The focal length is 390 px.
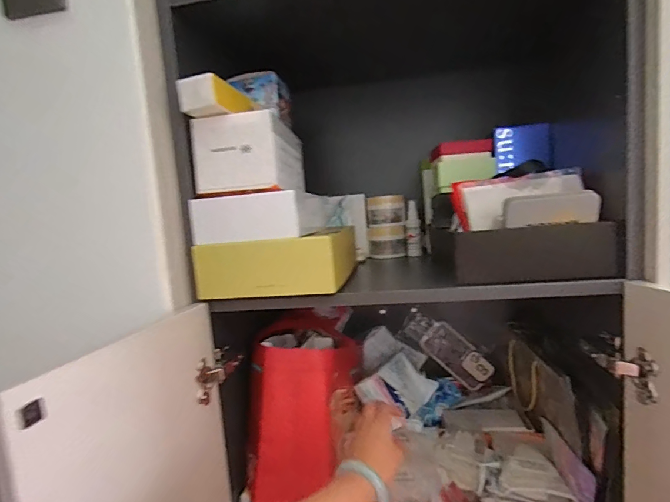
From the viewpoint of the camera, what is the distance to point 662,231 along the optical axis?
17.87 inches

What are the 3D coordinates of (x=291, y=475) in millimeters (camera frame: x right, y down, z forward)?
(-66, 342, 586)

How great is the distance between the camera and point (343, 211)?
0.860m

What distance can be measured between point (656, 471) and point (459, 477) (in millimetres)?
292

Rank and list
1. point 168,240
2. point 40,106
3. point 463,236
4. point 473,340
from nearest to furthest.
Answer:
1. point 168,240
2. point 40,106
3. point 463,236
4. point 473,340

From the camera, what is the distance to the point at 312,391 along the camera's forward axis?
59.8 centimetres

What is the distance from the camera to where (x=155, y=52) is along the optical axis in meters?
0.517

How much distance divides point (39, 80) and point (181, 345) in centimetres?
46.1

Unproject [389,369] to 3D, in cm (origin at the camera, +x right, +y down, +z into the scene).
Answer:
(10.1, 22.4, 73.7)

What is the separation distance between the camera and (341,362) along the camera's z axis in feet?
2.143

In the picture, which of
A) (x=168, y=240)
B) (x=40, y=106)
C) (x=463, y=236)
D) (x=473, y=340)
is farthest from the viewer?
(x=473, y=340)

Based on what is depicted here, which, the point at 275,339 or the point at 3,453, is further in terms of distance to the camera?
the point at 275,339

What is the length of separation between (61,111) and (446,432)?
0.882 meters

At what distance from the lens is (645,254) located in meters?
0.469

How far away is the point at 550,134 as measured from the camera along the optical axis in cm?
68.1

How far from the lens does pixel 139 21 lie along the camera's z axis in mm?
501

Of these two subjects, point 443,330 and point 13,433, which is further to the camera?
point 443,330

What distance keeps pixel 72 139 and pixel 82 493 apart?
0.570 meters

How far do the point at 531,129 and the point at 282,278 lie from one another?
500mm

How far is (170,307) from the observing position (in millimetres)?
536

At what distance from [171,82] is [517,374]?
80.5cm

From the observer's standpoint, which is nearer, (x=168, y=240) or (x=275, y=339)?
(x=168, y=240)

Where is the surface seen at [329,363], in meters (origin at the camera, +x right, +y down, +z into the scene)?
(-0.009, 0.178, 0.614)
